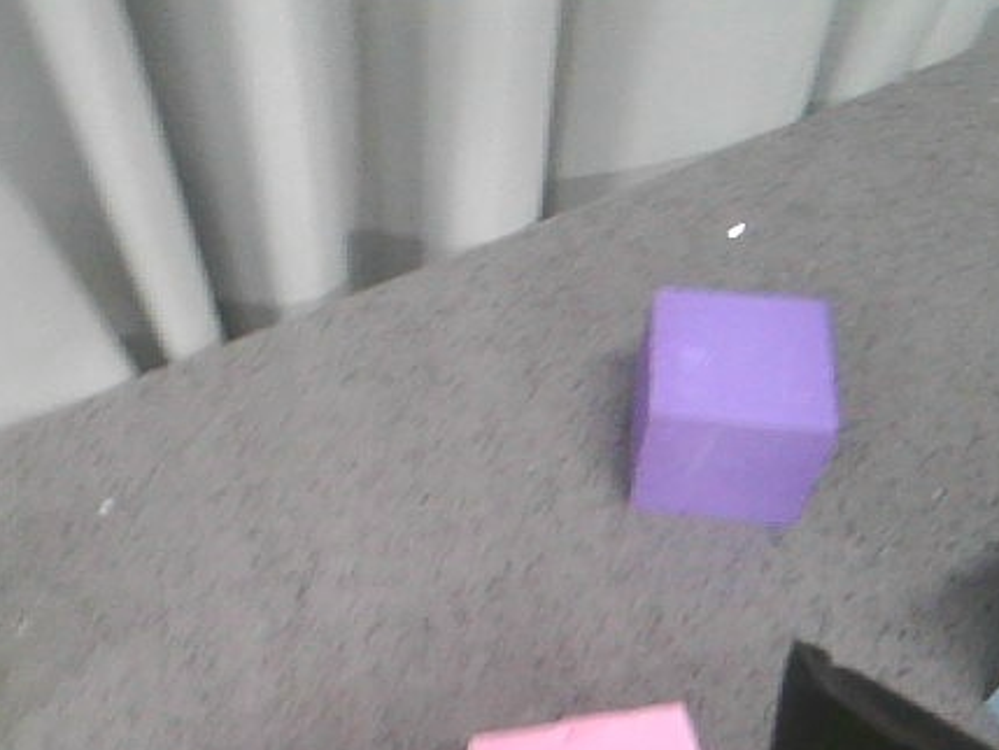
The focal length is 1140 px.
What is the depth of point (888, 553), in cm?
41.3
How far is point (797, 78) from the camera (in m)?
0.530
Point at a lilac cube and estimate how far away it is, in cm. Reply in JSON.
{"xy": [734, 411], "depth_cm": 37.8}
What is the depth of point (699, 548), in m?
0.417
